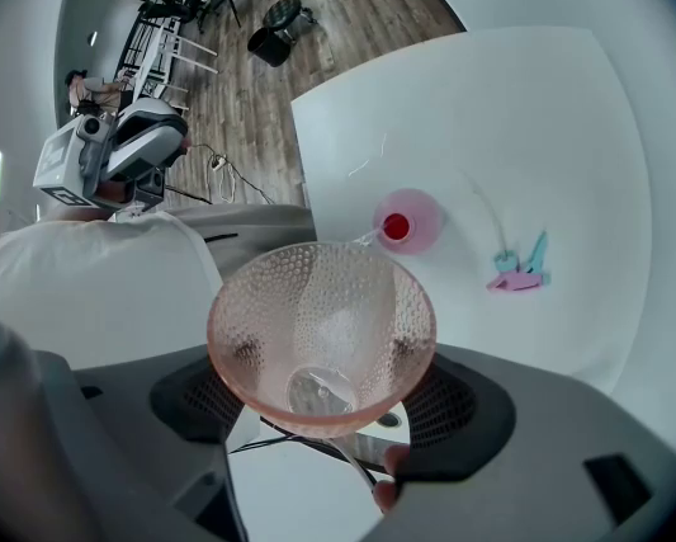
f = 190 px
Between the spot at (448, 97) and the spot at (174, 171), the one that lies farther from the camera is the spot at (174, 171).
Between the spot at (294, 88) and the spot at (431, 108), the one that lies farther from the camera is the spot at (294, 88).
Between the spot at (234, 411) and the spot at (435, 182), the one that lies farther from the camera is the spot at (435, 182).
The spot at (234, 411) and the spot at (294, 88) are 66.0 inches apart.
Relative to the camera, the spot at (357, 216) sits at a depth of 12.5 inches.
